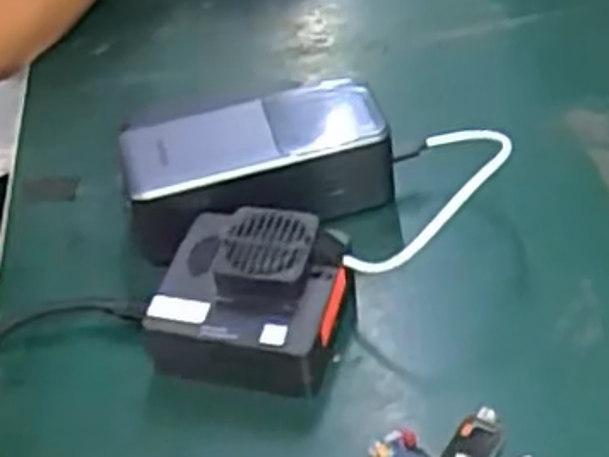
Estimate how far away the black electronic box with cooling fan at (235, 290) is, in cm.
46.2
